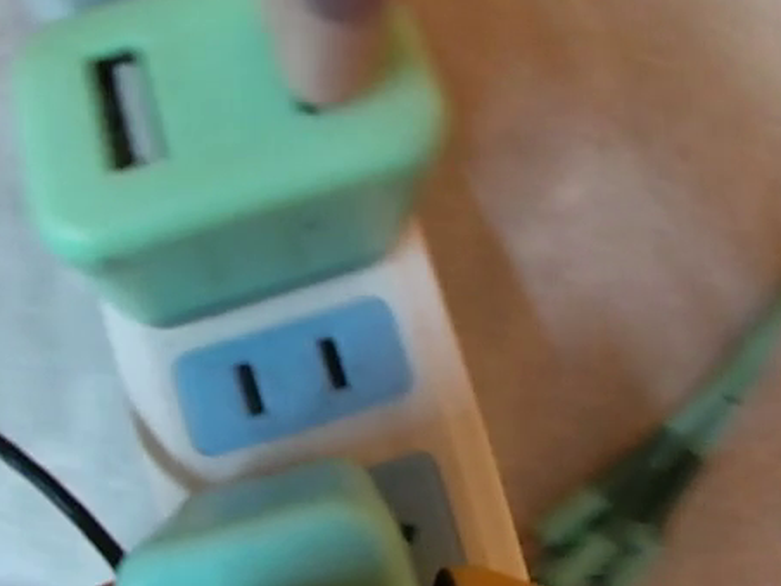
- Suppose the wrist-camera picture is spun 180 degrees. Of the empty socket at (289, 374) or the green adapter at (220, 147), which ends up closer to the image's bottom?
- the green adapter
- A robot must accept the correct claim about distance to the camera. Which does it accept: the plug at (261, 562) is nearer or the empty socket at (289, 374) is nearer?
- the plug is nearer
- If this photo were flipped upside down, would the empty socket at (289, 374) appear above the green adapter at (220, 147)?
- yes
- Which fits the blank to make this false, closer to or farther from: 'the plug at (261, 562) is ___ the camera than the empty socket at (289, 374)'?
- farther from
